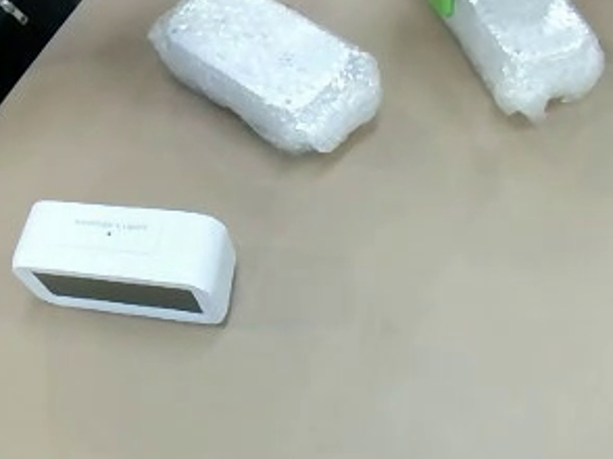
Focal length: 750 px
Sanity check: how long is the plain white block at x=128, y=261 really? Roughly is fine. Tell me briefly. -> Looks like 5 in.
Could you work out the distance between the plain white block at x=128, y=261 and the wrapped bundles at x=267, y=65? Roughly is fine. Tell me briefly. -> It's about 7 in.
